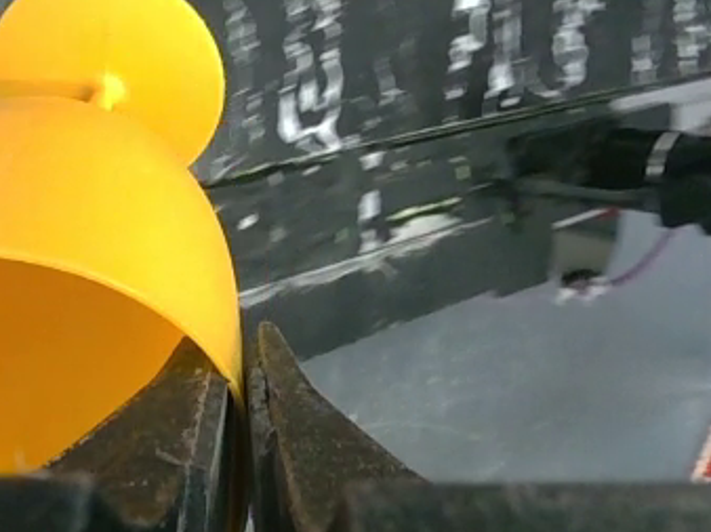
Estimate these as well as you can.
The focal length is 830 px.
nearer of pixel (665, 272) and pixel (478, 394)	Pixel (478, 394).
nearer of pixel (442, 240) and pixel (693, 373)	Pixel (442, 240).
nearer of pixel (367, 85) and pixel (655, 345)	Pixel (367, 85).
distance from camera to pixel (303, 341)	501 millimeters.
